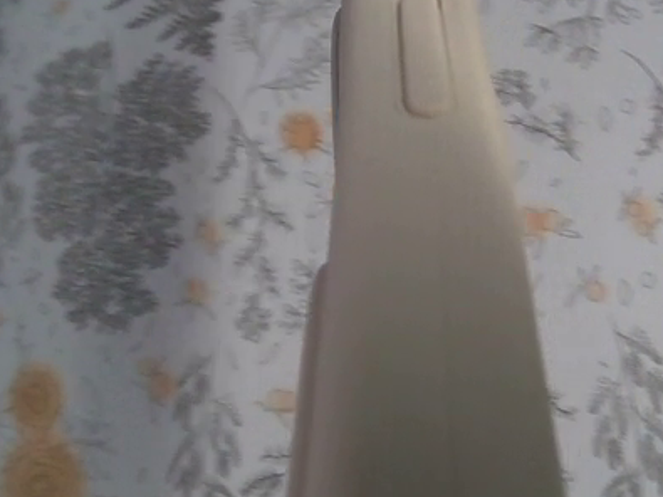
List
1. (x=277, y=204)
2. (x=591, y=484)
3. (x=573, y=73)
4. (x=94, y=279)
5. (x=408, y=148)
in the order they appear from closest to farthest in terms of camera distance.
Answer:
(x=408, y=148)
(x=591, y=484)
(x=573, y=73)
(x=277, y=204)
(x=94, y=279)

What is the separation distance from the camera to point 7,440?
1.256 feet

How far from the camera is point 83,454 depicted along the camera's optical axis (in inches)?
14.57

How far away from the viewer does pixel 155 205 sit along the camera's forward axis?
14.77 inches

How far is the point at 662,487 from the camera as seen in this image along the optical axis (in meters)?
0.293

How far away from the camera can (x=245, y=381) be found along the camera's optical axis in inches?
13.80

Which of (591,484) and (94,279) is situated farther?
(94,279)

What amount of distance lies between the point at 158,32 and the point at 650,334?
286 millimetres

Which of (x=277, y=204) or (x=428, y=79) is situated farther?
(x=277, y=204)

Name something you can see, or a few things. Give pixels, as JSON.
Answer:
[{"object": "cream phone case", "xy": [428, 314]}]

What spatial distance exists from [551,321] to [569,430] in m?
0.047

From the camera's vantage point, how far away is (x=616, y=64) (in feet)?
1.041

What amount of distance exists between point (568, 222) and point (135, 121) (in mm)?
224

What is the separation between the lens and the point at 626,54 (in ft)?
1.038

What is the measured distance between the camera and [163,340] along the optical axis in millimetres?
365

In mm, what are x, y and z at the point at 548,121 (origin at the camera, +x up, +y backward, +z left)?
(58, -323, -100)

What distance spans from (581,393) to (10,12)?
361 mm

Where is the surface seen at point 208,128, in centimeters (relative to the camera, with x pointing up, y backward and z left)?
(6.1, -37.2, 6.0)
